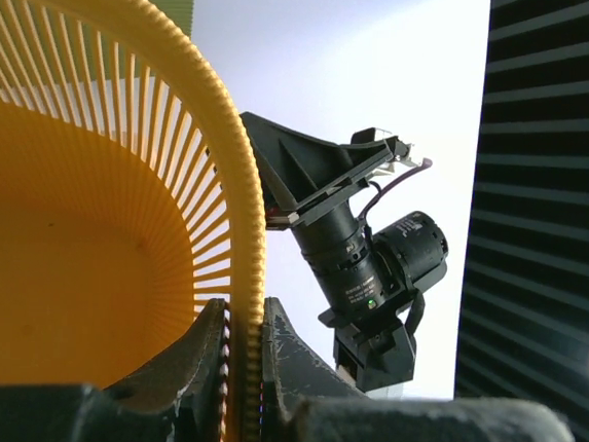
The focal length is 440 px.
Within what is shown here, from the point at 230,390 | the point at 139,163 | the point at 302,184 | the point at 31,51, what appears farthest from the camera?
the point at 302,184

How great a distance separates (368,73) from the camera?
806 mm

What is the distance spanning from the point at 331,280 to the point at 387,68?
0.547 meters

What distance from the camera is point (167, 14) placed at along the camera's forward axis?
43.9 cm

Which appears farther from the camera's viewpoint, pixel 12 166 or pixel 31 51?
pixel 12 166

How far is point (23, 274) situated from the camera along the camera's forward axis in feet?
0.640

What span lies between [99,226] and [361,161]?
0.216m

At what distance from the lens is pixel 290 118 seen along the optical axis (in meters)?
0.755

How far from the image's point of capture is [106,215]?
206 mm

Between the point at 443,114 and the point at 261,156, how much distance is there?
2.135ft

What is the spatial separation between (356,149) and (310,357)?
0.282 metres

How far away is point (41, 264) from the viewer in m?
0.198

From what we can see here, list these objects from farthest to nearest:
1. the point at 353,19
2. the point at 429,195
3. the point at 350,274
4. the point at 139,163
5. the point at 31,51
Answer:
the point at 429,195 → the point at 353,19 → the point at 350,274 → the point at 139,163 → the point at 31,51

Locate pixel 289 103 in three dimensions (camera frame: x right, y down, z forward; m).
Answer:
(-0.010, -0.198, 0.752)

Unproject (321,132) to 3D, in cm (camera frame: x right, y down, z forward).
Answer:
(4.5, -15.5, 78.1)

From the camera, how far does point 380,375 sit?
1.408ft

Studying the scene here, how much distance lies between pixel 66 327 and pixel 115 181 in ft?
0.228

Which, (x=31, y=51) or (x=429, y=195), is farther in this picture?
(x=429, y=195)

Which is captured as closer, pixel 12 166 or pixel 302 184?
pixel 12 166

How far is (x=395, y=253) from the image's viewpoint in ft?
1.361

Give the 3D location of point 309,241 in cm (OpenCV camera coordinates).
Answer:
(1.3, 1.8, 39.0)

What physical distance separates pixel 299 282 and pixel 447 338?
33.9 centimetres

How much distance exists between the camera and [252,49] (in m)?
0.717
